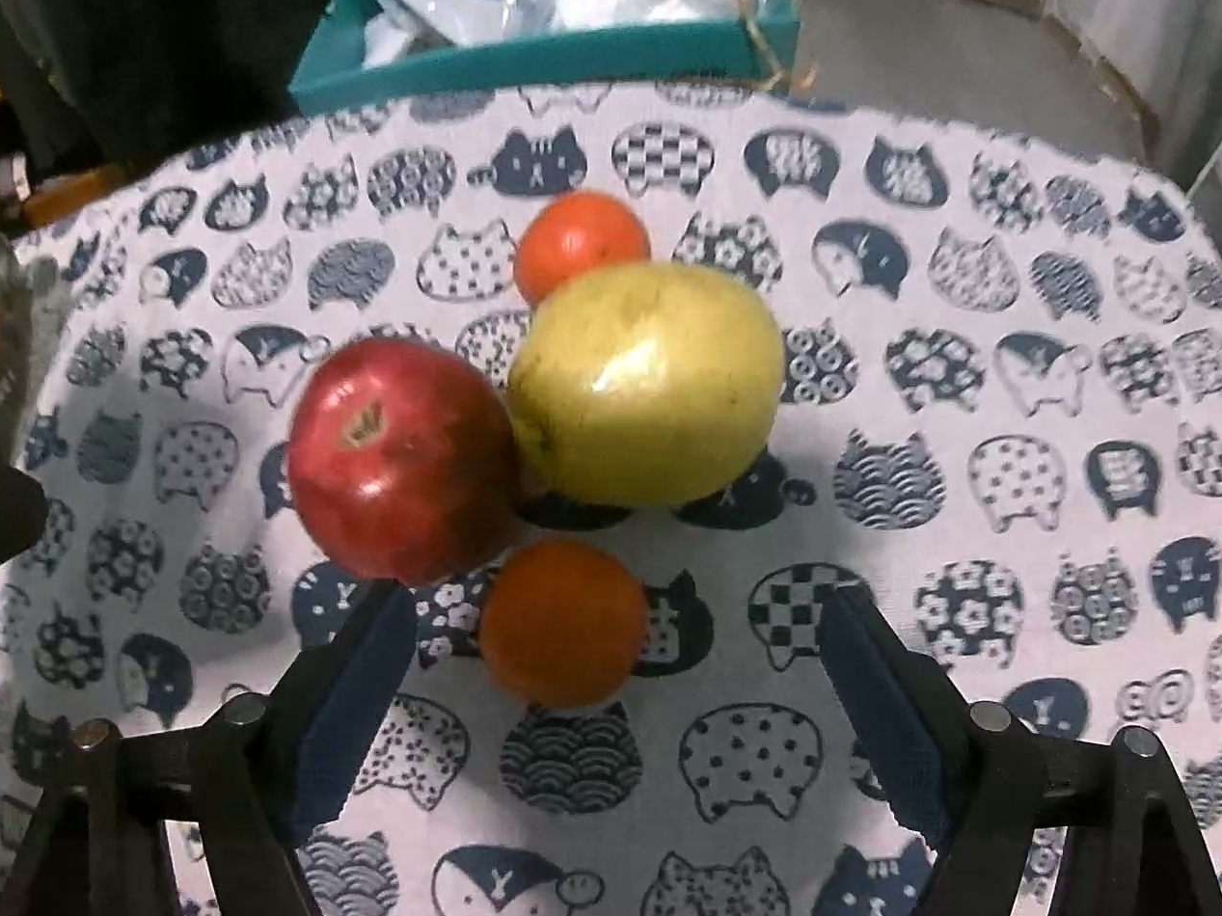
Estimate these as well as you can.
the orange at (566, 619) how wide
40 millimetres
